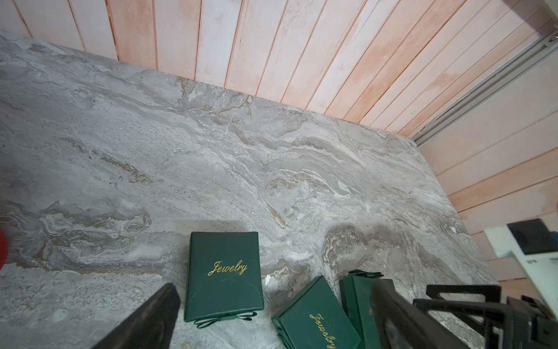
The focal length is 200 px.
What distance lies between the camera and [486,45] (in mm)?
470

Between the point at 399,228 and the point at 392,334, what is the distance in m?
0.423

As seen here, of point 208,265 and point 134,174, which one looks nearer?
point 208,265

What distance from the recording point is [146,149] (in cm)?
29.6

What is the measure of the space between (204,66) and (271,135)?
18.6cm

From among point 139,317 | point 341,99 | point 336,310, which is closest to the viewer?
point 139,317

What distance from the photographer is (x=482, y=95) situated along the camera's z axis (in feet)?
1.834

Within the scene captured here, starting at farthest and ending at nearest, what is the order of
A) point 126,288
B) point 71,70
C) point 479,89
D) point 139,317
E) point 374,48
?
point 479,89
point 374,48
point 71,70
point 126,288
point 139,317

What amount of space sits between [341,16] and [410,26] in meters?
0.160

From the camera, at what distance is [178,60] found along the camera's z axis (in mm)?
376

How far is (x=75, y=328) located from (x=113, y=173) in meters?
0.163

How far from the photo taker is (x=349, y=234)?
369 mm

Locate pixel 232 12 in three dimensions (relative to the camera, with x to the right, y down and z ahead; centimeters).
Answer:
(-7.1, -26.7, 33.6)

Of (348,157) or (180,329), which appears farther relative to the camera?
(348,157)

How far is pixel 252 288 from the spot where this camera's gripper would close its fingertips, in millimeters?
151

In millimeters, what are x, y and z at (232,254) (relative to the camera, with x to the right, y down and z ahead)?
(-50, 86, 236)

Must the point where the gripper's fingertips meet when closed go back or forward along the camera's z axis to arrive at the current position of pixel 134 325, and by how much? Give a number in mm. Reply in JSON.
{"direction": "back", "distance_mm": 27}

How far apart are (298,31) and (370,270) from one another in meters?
0.438

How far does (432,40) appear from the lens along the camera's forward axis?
1.438 ft

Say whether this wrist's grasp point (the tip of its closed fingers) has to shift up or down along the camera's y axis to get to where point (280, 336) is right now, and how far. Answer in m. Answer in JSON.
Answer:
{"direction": "down", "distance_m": 0.119}

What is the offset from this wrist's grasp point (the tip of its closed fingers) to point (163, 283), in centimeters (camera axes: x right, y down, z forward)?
(-12.8, 6.3, 13.1)

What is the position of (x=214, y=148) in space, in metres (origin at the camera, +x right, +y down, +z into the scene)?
(-0.105, -0.048, 0.344)

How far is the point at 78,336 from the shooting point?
0.598 feet

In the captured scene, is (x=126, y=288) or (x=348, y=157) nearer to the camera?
(x=126, y=288)

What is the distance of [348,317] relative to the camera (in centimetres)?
28.0

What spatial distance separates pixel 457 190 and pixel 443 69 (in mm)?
346

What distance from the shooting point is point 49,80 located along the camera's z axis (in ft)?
0.950
